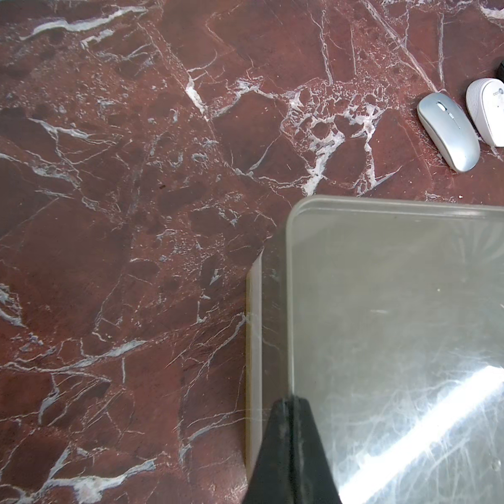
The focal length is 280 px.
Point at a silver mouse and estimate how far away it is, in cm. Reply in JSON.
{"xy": [443, 118], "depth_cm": 37.8}
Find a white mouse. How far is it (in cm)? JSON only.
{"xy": [490, 107], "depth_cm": 39.4}
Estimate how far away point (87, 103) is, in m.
0.302
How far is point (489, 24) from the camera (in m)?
0.461
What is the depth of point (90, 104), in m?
0.302
